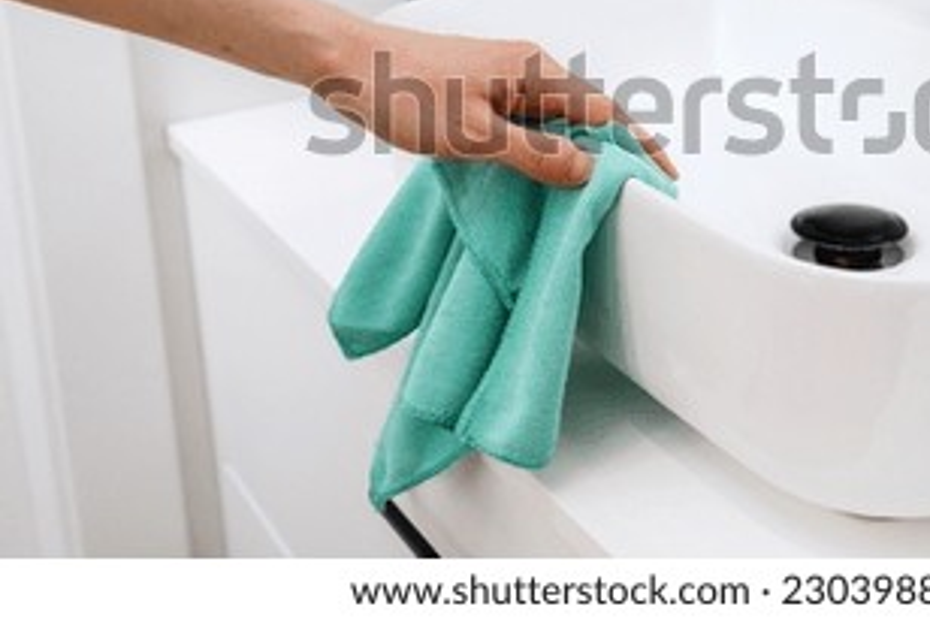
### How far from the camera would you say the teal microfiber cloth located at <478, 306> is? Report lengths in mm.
1245 mm or so.

